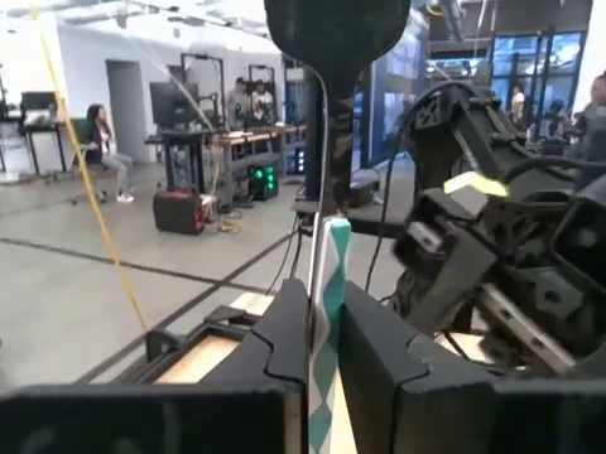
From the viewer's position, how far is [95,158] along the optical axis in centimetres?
512.6

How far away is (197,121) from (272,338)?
478.9cm

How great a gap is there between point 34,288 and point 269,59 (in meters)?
4.382

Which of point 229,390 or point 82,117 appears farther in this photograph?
point 82,117

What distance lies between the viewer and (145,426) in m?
0.035

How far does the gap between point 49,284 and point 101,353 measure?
3.884 ft

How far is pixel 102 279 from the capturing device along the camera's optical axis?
303.8 cm

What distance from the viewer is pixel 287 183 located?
5.905 m

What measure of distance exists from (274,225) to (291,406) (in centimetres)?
442.6

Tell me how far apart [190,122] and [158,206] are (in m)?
1.055

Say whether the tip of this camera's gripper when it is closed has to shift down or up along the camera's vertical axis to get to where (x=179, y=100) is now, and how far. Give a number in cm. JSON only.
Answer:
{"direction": "up", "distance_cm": 140.1}

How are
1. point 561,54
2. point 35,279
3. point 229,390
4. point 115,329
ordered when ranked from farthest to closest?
point 561,54 > point 35,279 > point 115,329 > point 229,390

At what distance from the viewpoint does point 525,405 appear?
3.6 centimetres

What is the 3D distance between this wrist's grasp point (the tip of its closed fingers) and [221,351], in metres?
0.640

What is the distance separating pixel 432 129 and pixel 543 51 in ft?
18.858

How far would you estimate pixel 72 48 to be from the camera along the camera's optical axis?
17.293ft

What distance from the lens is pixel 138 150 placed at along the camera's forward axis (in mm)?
5726

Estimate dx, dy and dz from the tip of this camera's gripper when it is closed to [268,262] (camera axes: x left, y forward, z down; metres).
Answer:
(0.299, 3.293, 0.280)

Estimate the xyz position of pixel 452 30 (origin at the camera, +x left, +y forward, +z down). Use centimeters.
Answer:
(-189.4, 526.4, -249.3)

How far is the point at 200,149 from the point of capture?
15.252ft

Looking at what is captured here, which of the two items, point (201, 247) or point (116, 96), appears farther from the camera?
point (116, 96)

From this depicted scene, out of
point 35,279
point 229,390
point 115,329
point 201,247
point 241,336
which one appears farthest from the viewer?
point 201,247

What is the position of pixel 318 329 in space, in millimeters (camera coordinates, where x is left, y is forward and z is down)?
(-3, 90, 23)

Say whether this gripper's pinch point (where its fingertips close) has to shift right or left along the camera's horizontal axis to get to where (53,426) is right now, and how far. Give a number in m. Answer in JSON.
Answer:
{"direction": "left", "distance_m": 0.027}

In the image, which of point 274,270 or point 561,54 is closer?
point 274,270

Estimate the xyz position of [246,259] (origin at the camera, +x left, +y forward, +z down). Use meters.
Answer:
(0.480, 3.454, 0.274)

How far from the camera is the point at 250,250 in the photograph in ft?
12.006
